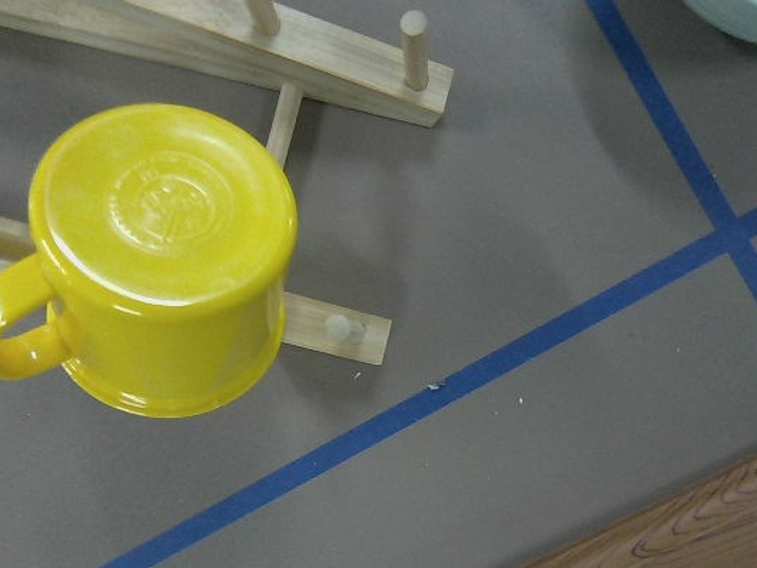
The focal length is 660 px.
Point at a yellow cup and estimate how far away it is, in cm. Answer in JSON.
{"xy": [165, 258], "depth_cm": 16.5}
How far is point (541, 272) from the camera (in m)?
0.270
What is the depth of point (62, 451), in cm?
27.3
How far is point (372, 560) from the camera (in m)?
0.267
